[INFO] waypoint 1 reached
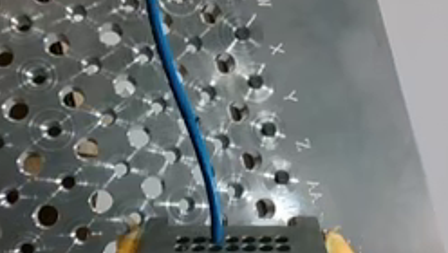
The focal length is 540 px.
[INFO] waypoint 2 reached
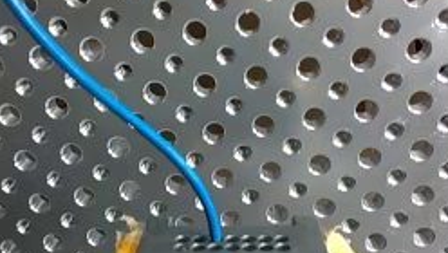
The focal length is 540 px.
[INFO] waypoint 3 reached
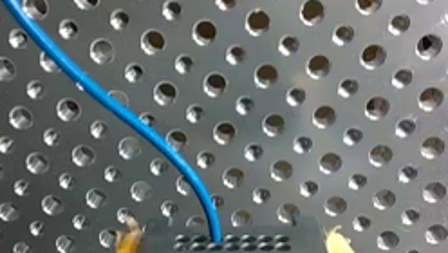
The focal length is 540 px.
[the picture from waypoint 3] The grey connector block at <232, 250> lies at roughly 0.113 m from the camera.
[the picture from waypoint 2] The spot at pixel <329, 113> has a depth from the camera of 0.215 m.
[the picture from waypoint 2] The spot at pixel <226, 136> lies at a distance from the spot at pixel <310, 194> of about 0.043 m.
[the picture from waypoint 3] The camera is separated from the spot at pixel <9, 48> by 0.213 m.
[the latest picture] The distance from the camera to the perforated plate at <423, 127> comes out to 0.216 m.
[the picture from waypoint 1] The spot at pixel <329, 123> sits 0.223 m from the camera.
